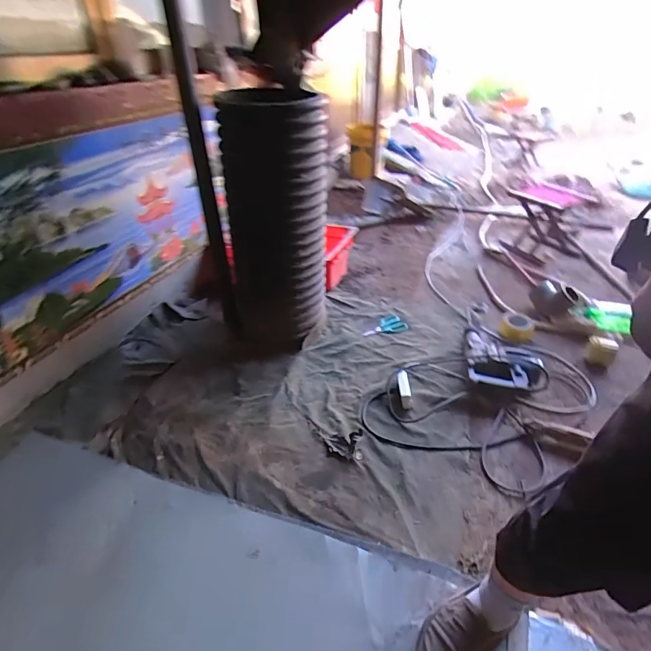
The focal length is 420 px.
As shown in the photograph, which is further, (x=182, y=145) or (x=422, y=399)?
(x=182, y=145)

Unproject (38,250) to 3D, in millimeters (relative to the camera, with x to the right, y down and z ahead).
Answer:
(-790, -205, 1163)

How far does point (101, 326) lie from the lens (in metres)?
1.407

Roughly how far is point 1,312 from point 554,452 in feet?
4.955

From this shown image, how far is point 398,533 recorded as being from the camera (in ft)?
3.199

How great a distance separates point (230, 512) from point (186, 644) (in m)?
0.267

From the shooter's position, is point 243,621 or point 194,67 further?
point 194,67

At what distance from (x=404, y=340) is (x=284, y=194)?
68.0cm

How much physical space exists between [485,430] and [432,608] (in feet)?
1.672

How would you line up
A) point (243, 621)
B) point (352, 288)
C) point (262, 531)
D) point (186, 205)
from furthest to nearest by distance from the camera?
point (352, 288)
point (186, 205)
point (262, 531)
point (243, 621)

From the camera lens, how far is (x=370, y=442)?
1.183 m

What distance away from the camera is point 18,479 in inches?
39.67

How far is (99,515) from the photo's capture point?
3.321ft

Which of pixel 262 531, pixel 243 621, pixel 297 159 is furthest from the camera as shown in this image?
pixel 297 159

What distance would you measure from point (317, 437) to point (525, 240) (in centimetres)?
146.9

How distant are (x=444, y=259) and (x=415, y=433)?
1086 mm

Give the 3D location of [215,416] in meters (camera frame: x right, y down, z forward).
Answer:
(-0.344, 0.285, 1.323)

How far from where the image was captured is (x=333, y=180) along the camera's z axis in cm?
283.2

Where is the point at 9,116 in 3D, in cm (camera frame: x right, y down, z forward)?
(-78.3, -51.9, 104.8)

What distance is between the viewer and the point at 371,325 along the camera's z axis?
1.653m

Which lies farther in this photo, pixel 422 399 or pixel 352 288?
pixel 352 288

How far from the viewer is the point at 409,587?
2.866ft

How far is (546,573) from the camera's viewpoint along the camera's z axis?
55.1 centimetres
